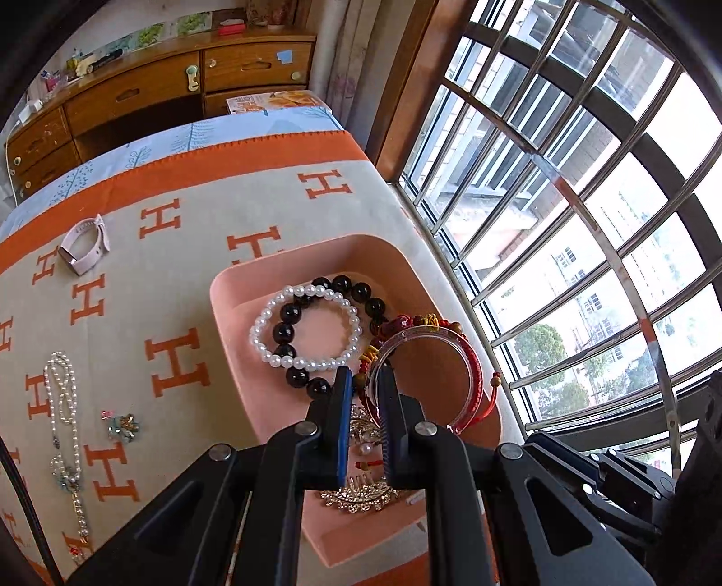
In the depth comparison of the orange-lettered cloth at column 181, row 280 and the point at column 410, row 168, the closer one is the orange-lettered cloth at column 181, row 280.
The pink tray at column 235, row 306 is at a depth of 0.18 m.
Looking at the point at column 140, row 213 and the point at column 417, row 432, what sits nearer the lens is the point at column 417, row 432.
